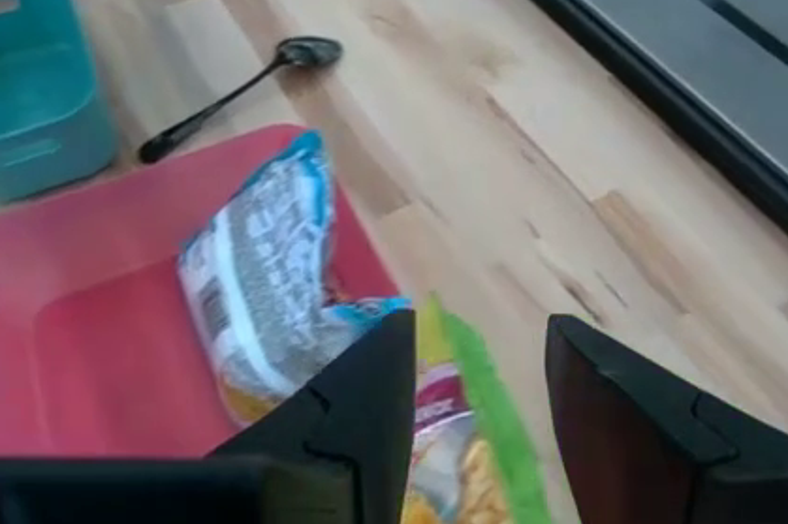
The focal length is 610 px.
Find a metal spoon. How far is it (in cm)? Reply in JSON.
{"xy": [303, 51], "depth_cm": 45.6}
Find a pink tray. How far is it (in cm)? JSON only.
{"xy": [78, 372], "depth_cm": 31.8}
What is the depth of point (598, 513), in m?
0.080
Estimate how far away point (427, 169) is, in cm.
40.8
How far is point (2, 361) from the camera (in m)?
0.300
